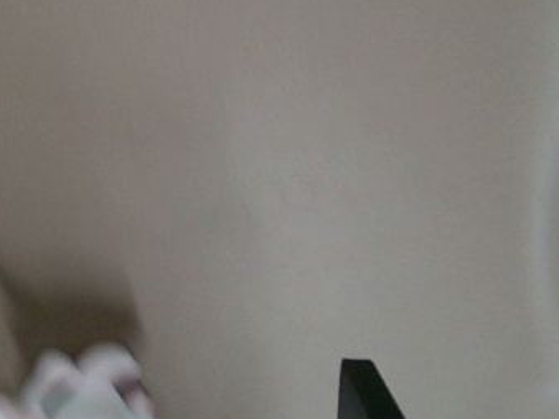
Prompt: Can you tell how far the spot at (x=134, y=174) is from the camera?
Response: Looks like 0.508m.

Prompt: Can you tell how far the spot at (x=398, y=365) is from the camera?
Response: Looks like 0.628m.

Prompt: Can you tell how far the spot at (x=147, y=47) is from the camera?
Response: Looks like 0.465m.

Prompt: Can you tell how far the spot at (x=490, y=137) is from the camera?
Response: Looks like 0.531m.

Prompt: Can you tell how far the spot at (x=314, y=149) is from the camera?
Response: Looks like 0.519m.

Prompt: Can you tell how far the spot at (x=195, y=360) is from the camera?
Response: Looks like 0.600m.

